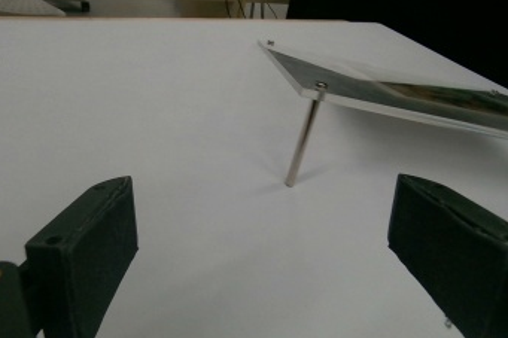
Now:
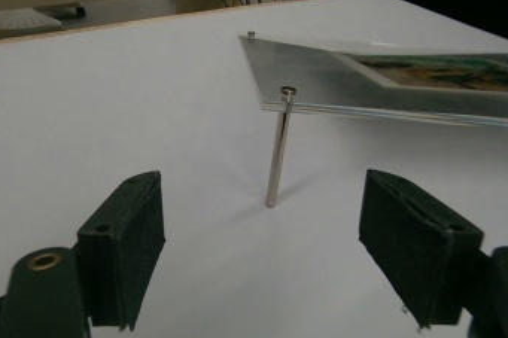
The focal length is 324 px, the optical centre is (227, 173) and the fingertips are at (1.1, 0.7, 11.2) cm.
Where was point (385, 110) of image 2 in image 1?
[399, 109]
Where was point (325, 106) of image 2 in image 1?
[352, 99]
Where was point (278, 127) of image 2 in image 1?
[307, 114]
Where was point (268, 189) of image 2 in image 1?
[290, 170]
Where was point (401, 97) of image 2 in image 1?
[410, 104]
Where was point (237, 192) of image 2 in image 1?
[259, 171]
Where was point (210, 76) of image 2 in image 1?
[231, 74]
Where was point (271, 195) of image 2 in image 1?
[292, 175]
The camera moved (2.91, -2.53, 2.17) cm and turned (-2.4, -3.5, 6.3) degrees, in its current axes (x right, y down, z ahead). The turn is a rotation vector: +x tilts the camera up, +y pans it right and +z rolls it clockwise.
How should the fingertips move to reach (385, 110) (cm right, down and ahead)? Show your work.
Same point in image 1: (399, 109)
Lens distortion: small
Without the rotation = (399, 109) rotated by (2.4, 3.5, -6.3) degrees = (418, 72)
Shift in y = 72 - 110 = -38 px
Pixels from centre = 72 - 173 = -101 px
Depth = (focal length * move down - pixels from centre * move ahead) / shift = (324 * (-2.53) - (-101) * 2.17) / (-38) = (-819.72 - (-219.17)) / (-38) = -600.55 / (-38) = 15.8 cm
Right of the camera = (x - centre x) * depth / focal length = (385 - 227) * 15.8 / 324 = 7.7 cm
Down from the camera = (y - centre y) * depth / focal length = (110 - 173) * 15.8 / 324 = -3.1 cm
Offset = (right, down, depth) - fingertips = (7.7, -3.1, 15.8) - (1.1, 0.7, 11.2) = (6.6, -3.8, 4.6) cm
Would closing now pinch that exact spot? no
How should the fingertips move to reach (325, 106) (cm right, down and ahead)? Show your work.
Same point in image 1: (352, 99)
Lens distortion: small
Without the rotation = (352, 99) rotated by (2.4, 3.5, -6.3) degrees = (367, 68)
Shift in x = 367 - 325 = 42 px
Pixels from centre = 367 - 227 = 140 px
Depth = (focal length * move right - pixels from centre * move ahead) / shift = (324 * 2.91 - 140 * 2.17) / 42 = (942.84 - 303.8) / 42 = 639.04 / 42 = 15.2 cm
Right of the camera = (x - centre x) * depth / focal length = (325 - 227) * 15.2 / 324 = 4.6 cm
Down from the camera = (y - centre y) * depth / focal length = (106 - 173) * 15.2 / 324 = -3.1 cm
Offset = (right, down, depth) - fingertips = (4.6, -3.1, 15.2) - (1.1, 0.7, 11.2) = (3.5, -3.8, 4.0) cm
Would closing now pinch that exact spot? no
